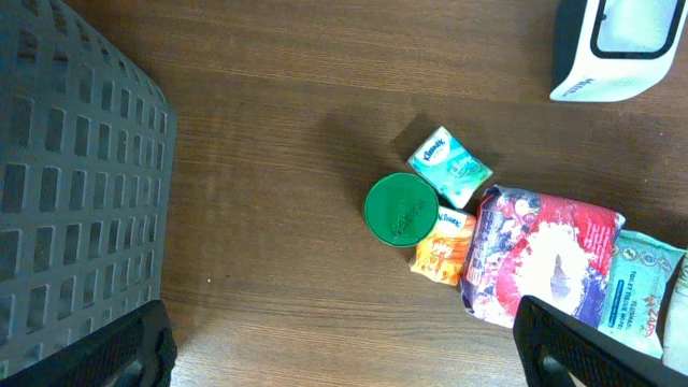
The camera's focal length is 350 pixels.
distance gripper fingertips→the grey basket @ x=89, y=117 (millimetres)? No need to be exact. Roughly 246 mm.
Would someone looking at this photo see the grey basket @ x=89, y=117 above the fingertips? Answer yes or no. Yes.
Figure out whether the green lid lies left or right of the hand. Right.
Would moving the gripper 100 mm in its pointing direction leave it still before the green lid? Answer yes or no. Yes.
